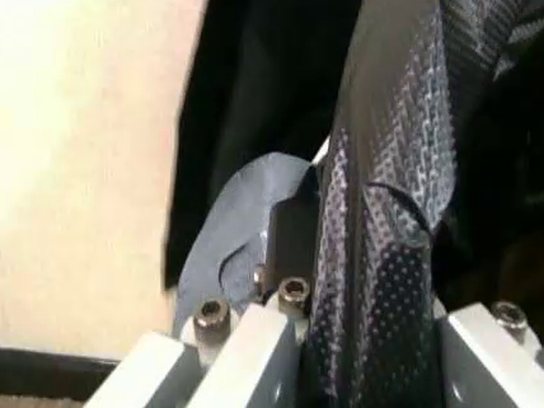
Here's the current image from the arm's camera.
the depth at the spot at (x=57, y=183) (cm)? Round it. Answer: 33 cm
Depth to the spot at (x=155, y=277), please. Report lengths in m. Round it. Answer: 0.40 m
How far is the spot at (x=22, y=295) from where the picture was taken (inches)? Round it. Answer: 15 in
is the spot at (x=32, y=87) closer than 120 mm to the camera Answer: No
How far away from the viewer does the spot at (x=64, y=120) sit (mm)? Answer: 306 mm
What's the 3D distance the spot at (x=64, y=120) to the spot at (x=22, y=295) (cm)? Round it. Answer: 16 cm
